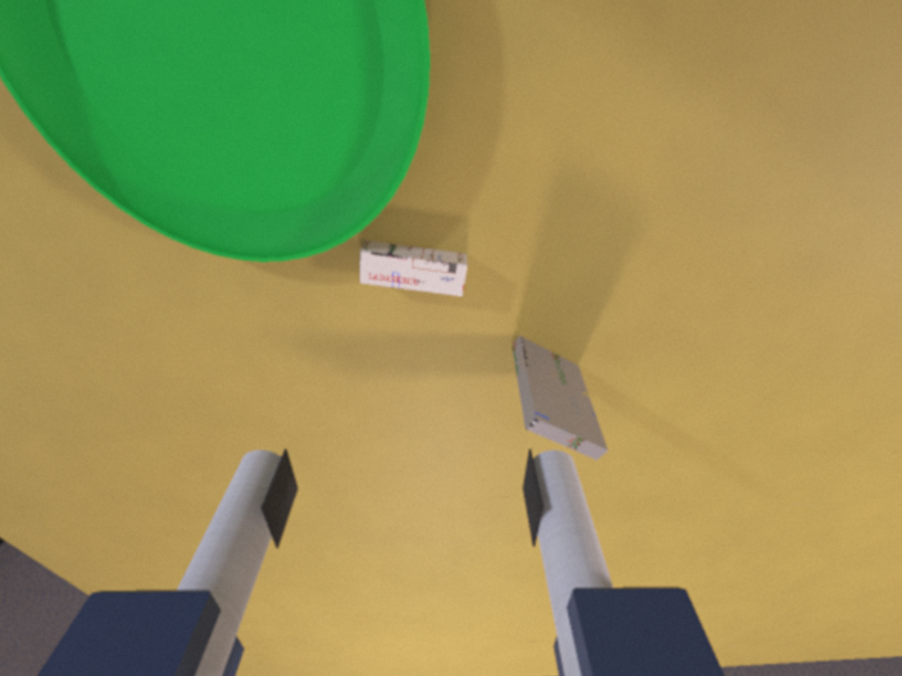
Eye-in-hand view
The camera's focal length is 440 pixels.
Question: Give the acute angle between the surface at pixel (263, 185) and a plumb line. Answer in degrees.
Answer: 90

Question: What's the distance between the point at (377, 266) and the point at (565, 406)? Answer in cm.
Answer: 14.3

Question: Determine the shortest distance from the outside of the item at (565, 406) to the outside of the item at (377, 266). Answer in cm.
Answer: 5.7

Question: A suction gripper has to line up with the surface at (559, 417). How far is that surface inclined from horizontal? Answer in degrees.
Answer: 90

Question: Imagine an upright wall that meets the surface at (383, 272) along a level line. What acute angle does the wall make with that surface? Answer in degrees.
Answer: 90

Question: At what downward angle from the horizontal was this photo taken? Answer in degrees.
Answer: 56

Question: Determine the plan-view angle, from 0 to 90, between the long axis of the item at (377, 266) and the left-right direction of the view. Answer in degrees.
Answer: 8

